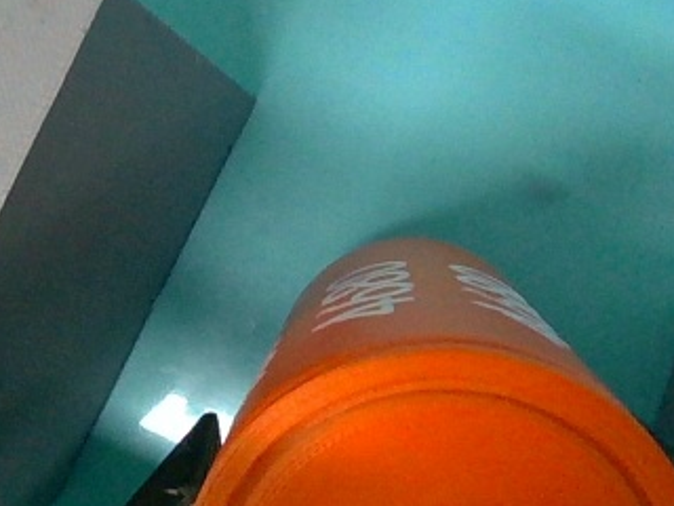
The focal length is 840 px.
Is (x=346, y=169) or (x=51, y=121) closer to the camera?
(x=51, y=121)

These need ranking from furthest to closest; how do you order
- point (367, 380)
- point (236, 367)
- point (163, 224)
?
point (236, 367) > point (163, 224) > point (367, 380)

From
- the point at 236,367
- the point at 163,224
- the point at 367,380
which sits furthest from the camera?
the point at 236,367

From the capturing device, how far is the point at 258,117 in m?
0.16

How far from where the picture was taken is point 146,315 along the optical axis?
0.16m

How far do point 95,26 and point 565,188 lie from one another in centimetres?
9.6

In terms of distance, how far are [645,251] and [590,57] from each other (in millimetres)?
36

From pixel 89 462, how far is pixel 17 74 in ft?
0.33

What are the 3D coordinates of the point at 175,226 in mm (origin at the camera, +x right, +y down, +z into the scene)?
(-28, -5, 146)

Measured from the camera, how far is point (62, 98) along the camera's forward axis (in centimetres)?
8.2

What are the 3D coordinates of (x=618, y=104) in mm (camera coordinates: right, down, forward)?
(50, -27, 151)

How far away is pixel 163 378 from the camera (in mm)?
160

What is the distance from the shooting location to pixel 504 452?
68 millimetres

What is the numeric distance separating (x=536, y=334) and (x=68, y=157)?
53 mm

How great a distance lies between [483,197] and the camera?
0.502 feet

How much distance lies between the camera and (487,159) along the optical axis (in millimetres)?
153

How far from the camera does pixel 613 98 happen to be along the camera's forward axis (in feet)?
0.49

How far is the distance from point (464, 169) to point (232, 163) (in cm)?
4.3

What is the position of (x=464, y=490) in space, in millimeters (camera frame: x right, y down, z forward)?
(10, 19, 69)

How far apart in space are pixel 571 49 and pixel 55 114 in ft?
0.33

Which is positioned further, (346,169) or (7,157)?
(346,169)

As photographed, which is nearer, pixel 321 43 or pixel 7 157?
pixel 7 157

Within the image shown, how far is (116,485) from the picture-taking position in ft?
0.53
